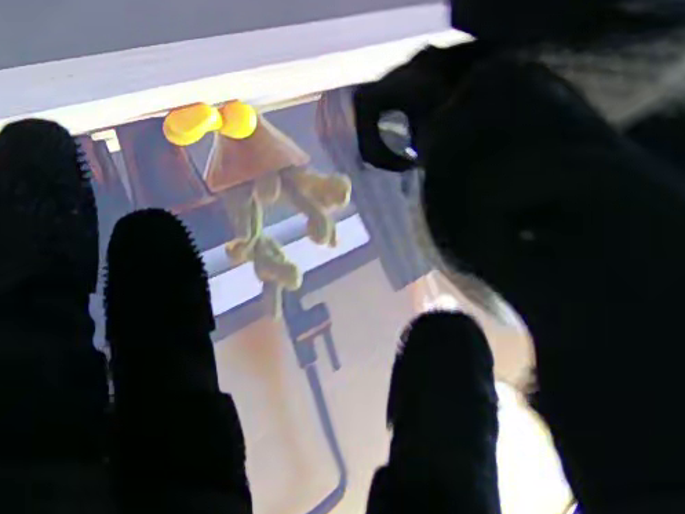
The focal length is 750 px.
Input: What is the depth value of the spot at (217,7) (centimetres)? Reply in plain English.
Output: It's about 59.2 cm away.
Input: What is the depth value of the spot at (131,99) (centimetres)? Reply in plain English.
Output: It's about 51.0 cm away.
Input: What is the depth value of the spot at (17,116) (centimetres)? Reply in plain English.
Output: It's about 43.7 cm away.
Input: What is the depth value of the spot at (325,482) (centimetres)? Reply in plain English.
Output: It's about 59.0 cm away.
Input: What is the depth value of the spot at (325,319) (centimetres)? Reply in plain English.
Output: It's about 62.2 cm away.
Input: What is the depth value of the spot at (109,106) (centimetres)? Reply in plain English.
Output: It's about 49.4 cm away.
